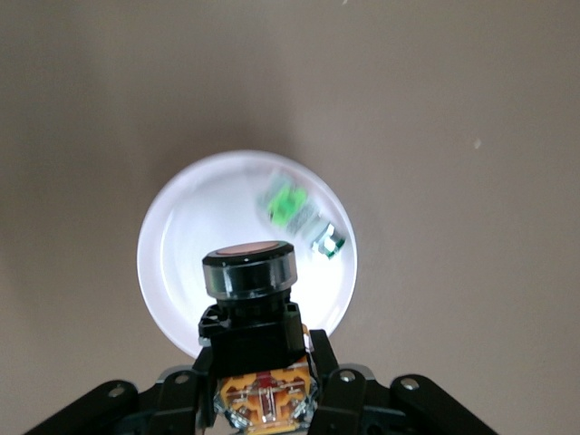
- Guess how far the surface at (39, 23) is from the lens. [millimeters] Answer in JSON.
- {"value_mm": 290}
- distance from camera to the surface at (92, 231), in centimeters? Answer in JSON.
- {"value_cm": 30.6}
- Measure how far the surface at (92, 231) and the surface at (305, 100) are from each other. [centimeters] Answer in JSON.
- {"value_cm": 21.8}
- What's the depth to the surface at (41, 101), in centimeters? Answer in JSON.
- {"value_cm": 29.6}
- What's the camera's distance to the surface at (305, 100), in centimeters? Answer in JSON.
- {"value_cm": 29.8}
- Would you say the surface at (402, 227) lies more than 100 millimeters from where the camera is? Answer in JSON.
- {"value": true}
